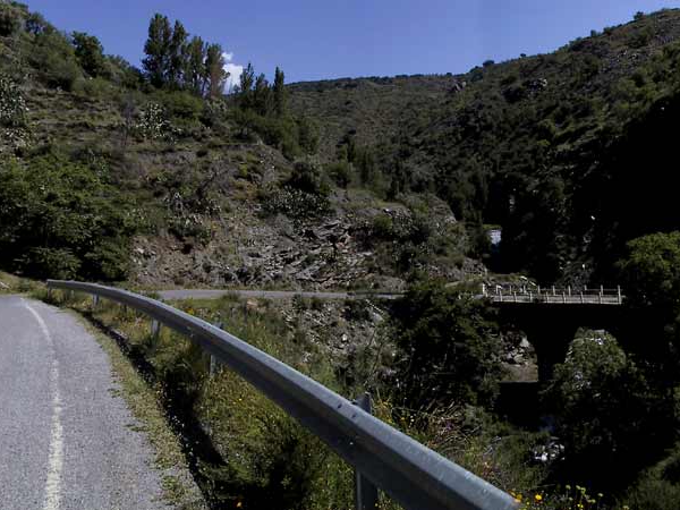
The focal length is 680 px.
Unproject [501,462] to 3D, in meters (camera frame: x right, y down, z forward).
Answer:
(1.24, 1.56, 4.93)

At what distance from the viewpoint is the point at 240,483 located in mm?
3793

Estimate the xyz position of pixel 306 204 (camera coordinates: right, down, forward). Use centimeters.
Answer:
(-191, -372, 5176)

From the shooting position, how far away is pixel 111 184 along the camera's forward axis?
1852 inches

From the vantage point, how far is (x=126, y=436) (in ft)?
16.7

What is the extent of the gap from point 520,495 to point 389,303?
32.4 meters

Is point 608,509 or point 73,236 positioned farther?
point 73,236

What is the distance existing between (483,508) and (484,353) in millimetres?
35352

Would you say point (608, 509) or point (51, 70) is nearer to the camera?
point (608, 509)

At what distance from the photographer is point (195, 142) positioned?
181 ft

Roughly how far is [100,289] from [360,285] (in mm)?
32022

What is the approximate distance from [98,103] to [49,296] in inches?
1437

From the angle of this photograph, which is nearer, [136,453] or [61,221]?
[136,453]

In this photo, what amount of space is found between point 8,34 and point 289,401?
222ft

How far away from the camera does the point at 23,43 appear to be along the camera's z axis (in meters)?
61.6

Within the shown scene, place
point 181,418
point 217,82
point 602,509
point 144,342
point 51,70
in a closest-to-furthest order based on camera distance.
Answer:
point 602,509, point 181,418, point 144,342, point 51,70, point 217,82

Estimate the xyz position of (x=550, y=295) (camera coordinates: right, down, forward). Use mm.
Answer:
(14160, 2705, 42980)

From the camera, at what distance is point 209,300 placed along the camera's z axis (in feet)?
82.2

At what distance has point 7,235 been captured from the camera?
36.7m

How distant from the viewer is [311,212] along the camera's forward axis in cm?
5153

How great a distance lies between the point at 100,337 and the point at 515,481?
7.97 meters

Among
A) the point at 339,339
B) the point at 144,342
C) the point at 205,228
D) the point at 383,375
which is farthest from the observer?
the point at 205,228

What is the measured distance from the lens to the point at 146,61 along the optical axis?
77877mm
